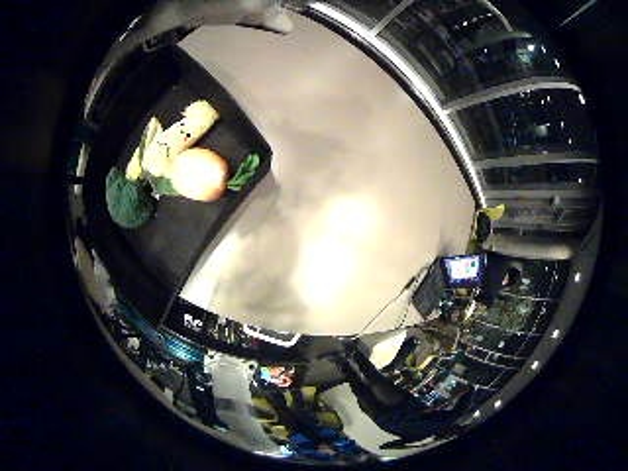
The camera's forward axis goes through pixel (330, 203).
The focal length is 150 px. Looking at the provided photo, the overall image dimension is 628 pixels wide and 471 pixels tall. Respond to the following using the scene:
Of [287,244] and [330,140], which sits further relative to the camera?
[330,140]

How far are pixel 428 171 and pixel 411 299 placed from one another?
56.2 centimetres

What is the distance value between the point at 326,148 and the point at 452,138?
2014mm

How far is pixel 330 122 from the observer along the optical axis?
368 mm

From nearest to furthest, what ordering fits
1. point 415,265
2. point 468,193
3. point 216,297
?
point 216,297 → point 415,265 → point 468,193

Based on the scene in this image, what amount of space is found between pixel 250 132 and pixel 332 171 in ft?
0.720

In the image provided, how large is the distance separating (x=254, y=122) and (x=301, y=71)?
0.208 meters

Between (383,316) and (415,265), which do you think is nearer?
(383,316)

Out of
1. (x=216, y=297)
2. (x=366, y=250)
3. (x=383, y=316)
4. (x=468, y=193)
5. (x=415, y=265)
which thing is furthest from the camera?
(x=468, y=193)

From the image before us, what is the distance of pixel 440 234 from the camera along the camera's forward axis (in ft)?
1.999

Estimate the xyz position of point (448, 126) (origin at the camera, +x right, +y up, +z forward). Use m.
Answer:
(1.456, 0.872, 1.435)

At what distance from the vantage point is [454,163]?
68.0cm

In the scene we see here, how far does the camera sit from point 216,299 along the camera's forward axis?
9.38 inches

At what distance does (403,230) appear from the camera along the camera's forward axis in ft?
1.582

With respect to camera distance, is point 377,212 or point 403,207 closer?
point 377,212

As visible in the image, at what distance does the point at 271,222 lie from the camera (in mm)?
307

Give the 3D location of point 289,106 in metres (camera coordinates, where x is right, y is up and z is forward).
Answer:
(-0.107, 0.219, 0.321)

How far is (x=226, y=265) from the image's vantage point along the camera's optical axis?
25.9 cm

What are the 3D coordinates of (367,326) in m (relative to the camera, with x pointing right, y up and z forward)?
(0.128, -0.479, 0.414)

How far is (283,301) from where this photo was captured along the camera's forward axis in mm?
307

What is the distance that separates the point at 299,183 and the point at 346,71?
15.83 inches

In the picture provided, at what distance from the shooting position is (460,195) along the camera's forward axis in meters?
0.716

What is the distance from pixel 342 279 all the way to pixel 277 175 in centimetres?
32.3
